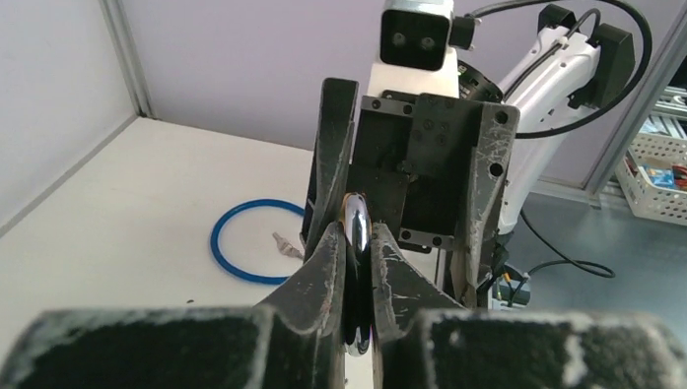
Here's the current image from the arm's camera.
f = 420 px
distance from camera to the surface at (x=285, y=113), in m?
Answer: 0.945 m
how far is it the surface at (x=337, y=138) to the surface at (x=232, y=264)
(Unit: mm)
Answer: 516 mm
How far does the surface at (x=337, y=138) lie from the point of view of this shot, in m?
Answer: 0.234 m
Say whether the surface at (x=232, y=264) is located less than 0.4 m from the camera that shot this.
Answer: No
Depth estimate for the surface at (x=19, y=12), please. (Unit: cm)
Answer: 69.5 cm
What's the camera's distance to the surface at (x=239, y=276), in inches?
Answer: 26.8 in
